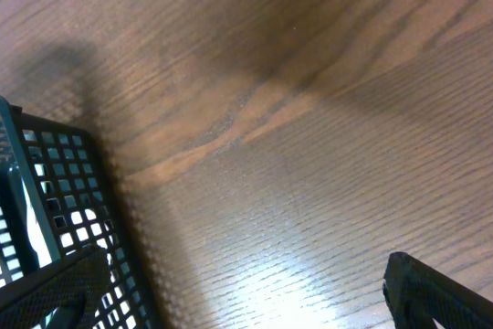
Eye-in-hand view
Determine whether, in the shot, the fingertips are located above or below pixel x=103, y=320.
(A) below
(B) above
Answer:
(B)
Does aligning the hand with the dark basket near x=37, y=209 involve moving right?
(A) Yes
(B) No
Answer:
(B)
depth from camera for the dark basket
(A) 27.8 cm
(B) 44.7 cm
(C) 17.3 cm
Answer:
(C)
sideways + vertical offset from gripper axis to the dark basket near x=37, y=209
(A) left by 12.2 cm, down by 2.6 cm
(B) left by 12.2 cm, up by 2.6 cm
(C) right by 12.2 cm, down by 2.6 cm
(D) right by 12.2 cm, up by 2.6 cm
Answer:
(A)
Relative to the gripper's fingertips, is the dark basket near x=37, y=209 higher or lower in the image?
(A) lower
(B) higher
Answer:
(B)
